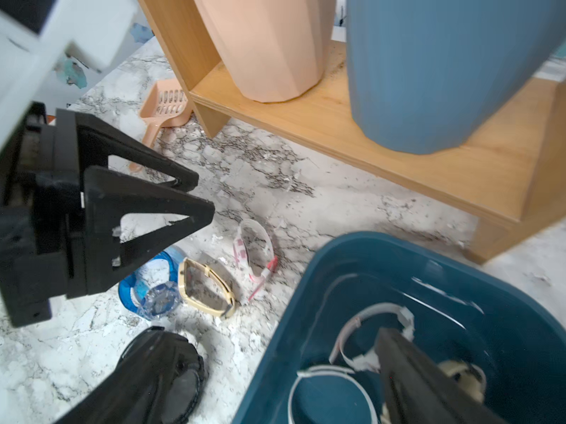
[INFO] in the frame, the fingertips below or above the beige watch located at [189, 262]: below
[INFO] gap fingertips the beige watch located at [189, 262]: 18.6 cm
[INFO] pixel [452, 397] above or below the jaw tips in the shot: below
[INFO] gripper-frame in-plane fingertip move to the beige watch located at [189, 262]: left: 8.7 cm / down: 7.6 cm
